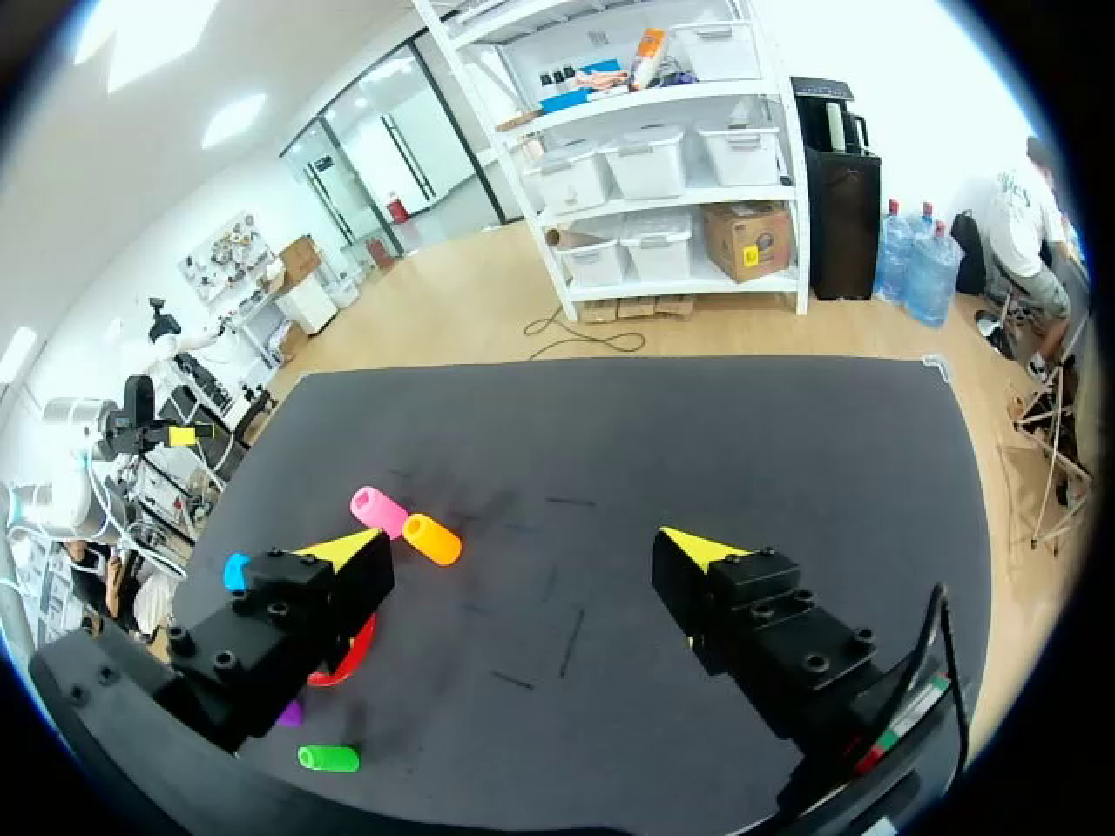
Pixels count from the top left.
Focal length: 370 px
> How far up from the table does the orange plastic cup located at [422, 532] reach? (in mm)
~51 mm
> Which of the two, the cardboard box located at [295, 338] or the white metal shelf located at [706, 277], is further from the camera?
the cardboard box
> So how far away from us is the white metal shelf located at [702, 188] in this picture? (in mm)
~1033 mm
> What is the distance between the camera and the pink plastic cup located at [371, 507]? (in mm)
~326 mm
